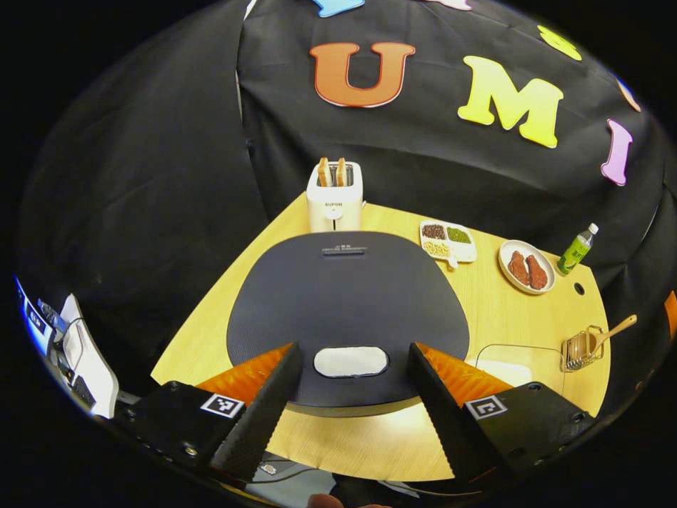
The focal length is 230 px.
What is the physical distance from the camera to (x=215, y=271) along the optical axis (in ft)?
2.82

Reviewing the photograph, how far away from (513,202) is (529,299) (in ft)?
1.30

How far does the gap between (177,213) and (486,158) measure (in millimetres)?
1009

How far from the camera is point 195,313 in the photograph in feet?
1.29

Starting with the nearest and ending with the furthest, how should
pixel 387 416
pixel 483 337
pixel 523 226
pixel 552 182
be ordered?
pixel 387 416
pixel 483 337
pixel 552 182
pixel 523 226

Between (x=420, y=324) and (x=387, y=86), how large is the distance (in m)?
0.68

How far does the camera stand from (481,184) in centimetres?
59.2

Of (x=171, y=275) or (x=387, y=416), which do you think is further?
(x=171, y=275)

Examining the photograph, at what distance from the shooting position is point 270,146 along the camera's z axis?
0.72m

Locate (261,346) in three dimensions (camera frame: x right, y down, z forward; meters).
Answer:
(-0.064, 0.084, 0.163)

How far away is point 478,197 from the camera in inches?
24.66

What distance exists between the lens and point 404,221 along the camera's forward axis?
62.6cm

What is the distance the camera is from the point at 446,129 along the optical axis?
515 mm

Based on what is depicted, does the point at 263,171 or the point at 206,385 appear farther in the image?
the point at 263,171

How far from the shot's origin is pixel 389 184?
702 millimetres

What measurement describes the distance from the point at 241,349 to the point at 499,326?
0.45 meters

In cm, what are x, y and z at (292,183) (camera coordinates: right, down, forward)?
(-17.9, -30.1, 81.4)

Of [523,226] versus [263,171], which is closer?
[523,226]

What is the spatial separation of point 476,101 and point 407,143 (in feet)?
0.90

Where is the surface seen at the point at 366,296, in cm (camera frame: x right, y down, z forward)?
(2.5, 4.4, 20.3)

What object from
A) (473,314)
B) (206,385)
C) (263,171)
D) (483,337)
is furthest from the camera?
(263,171)

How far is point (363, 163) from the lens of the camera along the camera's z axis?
0.68 metres

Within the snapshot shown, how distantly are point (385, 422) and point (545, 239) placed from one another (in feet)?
2.90
